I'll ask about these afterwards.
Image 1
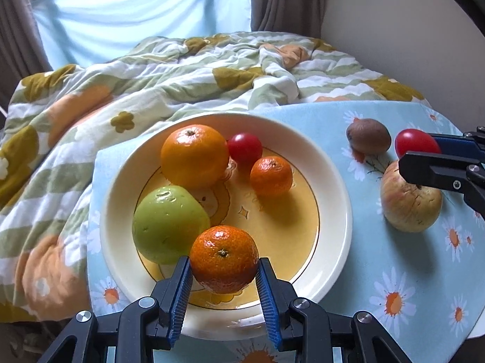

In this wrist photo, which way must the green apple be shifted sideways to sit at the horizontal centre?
right
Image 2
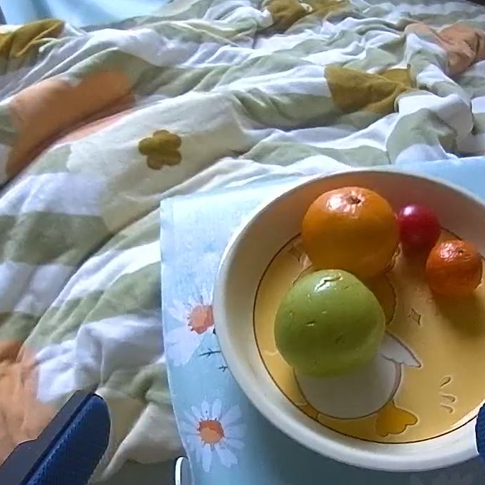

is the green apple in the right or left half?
right
